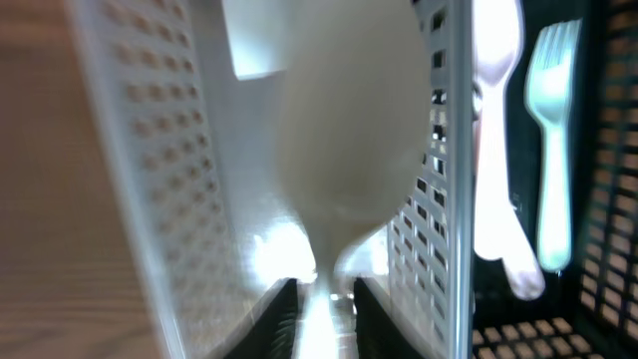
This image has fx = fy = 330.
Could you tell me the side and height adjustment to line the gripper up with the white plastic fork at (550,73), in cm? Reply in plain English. For a straight-on approach to the white plastic fork at (550,73), shift the end effector 13.4 cm to the right and 4.6 cm up.
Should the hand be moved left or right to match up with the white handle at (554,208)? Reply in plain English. Relative to my fingers, the white handle at (554,208) is on my right.
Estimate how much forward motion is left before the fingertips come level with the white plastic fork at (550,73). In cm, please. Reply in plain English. The remaining forward travel before the fingers are even with the white plastic fork at (550,73) is 12.4 cm.
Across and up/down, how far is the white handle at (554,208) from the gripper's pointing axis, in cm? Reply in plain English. The in-plane displacement from the gripper axis to the white handle at (554,208) amounts to 15.2 cm to the right and 3.6 cm down.
